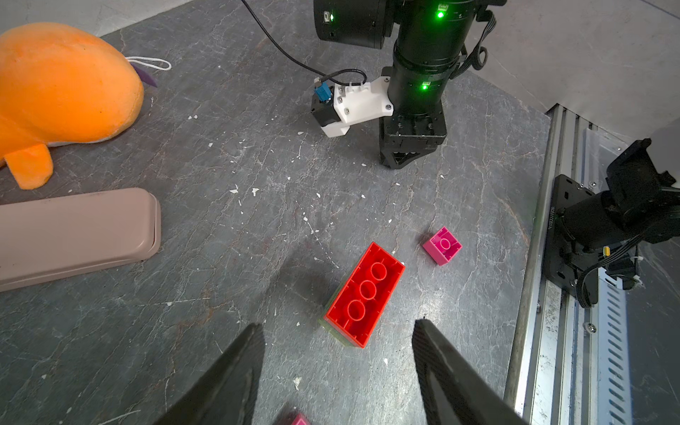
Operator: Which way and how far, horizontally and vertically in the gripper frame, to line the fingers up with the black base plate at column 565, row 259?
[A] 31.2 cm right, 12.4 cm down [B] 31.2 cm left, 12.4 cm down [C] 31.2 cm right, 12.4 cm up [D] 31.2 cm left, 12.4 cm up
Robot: [A] 31.2 cm right, 12.4 cm down
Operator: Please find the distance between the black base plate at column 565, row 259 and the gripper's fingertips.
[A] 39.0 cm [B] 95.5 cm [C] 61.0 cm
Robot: [A] 39.0 cm
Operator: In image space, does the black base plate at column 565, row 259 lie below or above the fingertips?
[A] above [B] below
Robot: [A] above
